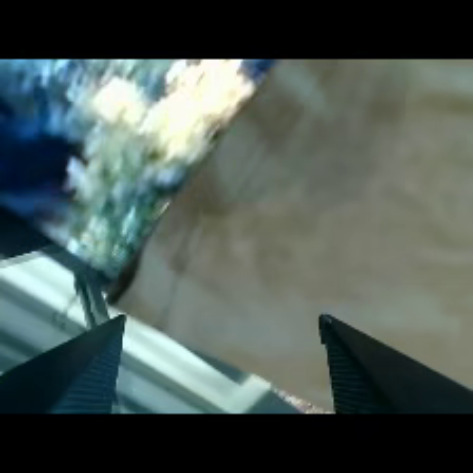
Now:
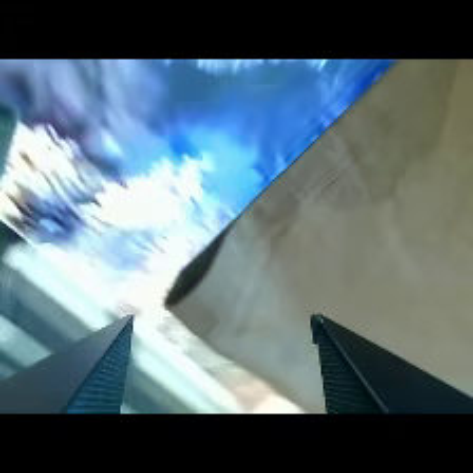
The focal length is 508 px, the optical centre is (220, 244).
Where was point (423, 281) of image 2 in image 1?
[407, 162]
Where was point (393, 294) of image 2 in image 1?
[375, 178]
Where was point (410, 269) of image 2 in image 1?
[392, 146]
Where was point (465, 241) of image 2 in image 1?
[450, 111]
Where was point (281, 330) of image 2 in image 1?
[252, 226]
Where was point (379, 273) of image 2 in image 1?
[357, 152]
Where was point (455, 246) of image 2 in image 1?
[439, 117]
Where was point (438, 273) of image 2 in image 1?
[422, 151]
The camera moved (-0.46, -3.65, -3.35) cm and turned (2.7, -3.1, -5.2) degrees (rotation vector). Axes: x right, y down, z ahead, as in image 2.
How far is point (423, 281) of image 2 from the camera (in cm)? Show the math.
Match in image 1: (407, 162)
Lens distortion: small
Corrected for the turn = (407, 162) rotated by (-2.7, 3.1, 5.2) degrees = (443, 204)
Parallax in y = 204 - 281 = -77 px
Pixels from centre = 204 - 244 = -40 px
Depth = (focal length × move down - pixels from centre × move ahead) / parallax = (508 × (-3.65) - (-40) × (-3.35)) / (-77) = (-1854.2 - 134) / (-77) = -1988.2 / (-77) = 25.8 cm
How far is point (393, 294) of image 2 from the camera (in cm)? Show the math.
Match in image 1: (375, 178)
Lens distortion: small
Corrected for the turn = (375, 178) rotated by (-2.7, 3.1, 5.2) degrees = (409, 217)
Parallax in y = 217 - 294 = -77 px
Pixels from centre = 217 - 244 = -27 px
Depth = (focal length × move down - pixels from centre × move ahead) / parallax = (508 × (-3.65) - (-27) × (-3.35)) / (-77) = (-1854.2 - 90.45) / (-77) = -1944.65 / (-77) = 25.3 cm
